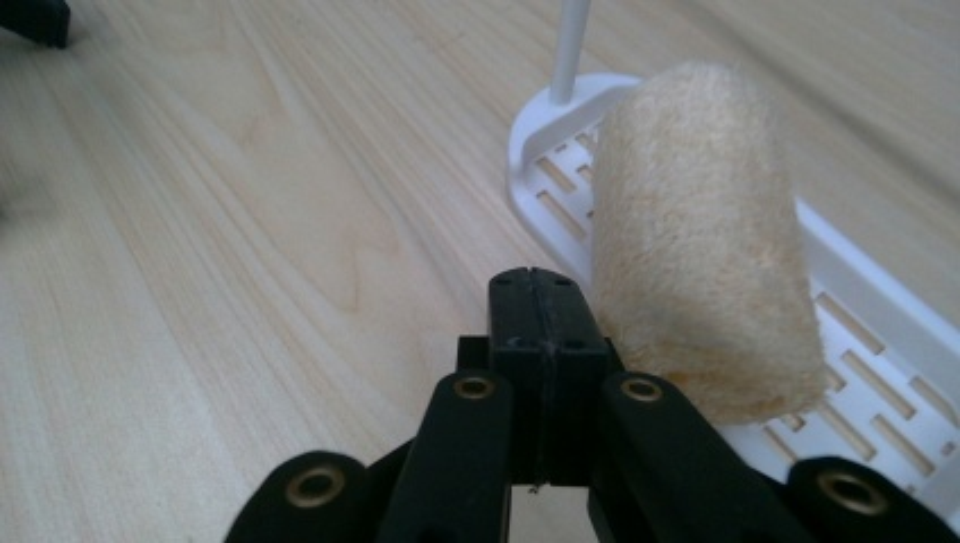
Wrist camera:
### If the beige rolled towel at 705,238 were knocked straight sideways toward the closer of the photo's left and right edges, which edge would it head for, left or right?
right

### If someone accidentally deleted half the image and the part of the white rack at 872,329 survived, which half went, left or right?
left

### Does the right side of the frame lie nearer to the beige rolled towel at 705,238 than the left side does?
yes

